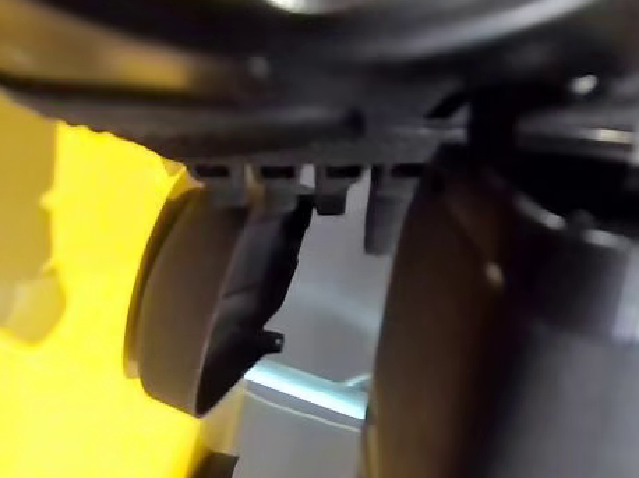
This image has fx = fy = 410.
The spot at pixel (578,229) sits 4.0 centimetres from the camera.
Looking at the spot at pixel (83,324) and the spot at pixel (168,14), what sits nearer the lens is the spot at pixel (168,14).
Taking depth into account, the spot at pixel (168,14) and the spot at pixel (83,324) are 14.4 centimetres apart.
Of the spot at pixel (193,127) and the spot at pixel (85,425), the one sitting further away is the spot at pixel (85,425).
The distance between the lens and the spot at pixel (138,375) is 20.8 centimetres.
